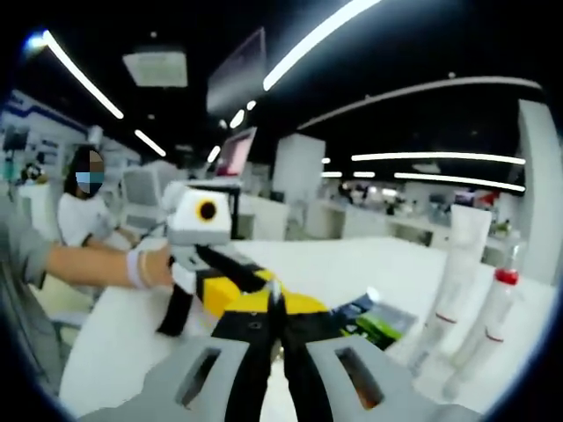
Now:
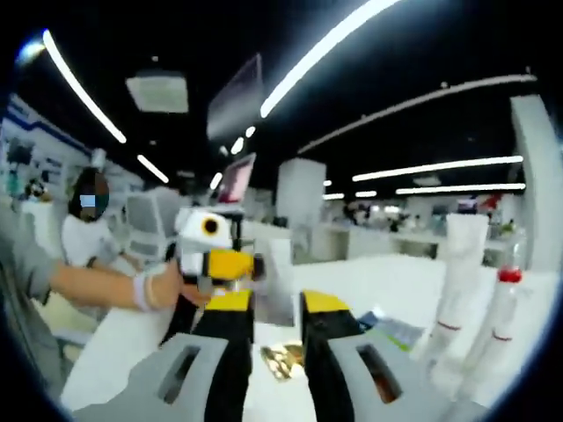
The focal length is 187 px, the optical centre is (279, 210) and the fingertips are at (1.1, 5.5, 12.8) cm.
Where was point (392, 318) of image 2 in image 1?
[387, 303]
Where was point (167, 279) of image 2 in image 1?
[161, 257]
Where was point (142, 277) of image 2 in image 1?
[136, 254]
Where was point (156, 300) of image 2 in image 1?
[150, 277]
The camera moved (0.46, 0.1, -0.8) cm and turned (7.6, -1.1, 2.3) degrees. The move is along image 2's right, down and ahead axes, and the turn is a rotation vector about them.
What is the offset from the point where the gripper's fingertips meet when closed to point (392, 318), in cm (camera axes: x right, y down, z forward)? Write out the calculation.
Same point in image 1: (387, 303)
Lens distortion: too large to triangulate
Depth by eye ≈ 24.6 cm
Right of the camera ≈ 20.2 cm
Down from the camera ≈ 19.2 cm
Offset = (right, down, depth) - fingertips = (20.2, 19.2, 24.6) - (1.1, 5.5, 12.8) = (19.1, 13.7, 11.8) cm
If I closed now, would that point be between the fingertips? no
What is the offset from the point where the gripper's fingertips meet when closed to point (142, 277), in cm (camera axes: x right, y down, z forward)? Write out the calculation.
Same point in image 1: (136, 254)
Lens distortion: too large to triangulate
Depth by eye ≈ 22.6 cm
Right of the camera ≈ -22.0 cm
Down from the camera ≈ 10.7 cm
Offset = (right, down, depth) - fingertips = (-22.0, 10.7, 22.6) - (1.1, 5.5, 12.8) = (-23.1, 5.2, 9.8) cm
If I closed now, would that point be between the fingertips? no
